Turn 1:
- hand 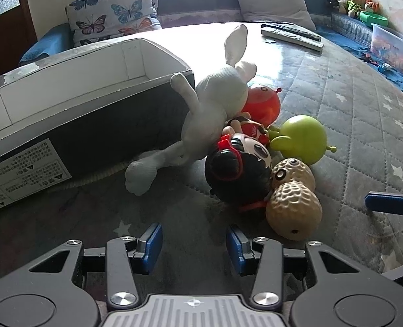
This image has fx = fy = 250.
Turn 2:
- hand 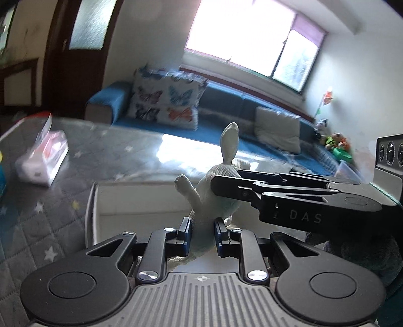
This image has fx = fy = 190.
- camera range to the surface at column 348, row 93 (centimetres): 172.2
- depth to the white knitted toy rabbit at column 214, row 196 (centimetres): 15.6
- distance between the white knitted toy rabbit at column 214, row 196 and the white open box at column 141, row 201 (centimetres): 18.8
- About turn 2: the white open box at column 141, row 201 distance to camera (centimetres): 30.3
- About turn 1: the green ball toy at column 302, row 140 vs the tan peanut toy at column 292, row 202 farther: green ball toy
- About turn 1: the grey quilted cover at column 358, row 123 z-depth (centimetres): 29.2
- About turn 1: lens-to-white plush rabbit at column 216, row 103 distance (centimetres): 21.9
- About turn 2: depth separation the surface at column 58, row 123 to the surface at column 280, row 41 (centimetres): 168.0
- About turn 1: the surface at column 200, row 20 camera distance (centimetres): 167.3
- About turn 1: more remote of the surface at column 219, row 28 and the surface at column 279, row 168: surface at column 219, row 28
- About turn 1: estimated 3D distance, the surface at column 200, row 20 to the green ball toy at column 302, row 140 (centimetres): 182.9
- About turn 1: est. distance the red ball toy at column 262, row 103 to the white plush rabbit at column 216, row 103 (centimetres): 5.7
